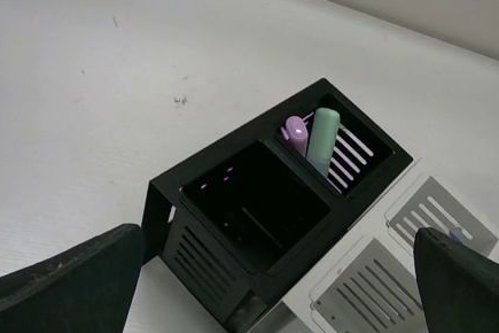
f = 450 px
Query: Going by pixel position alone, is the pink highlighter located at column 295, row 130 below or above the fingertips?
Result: Above
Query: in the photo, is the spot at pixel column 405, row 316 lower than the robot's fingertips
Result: Yep
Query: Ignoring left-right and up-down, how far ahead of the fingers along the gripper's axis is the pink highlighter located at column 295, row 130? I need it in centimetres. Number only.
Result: 16.0
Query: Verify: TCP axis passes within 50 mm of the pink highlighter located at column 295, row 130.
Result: Nope
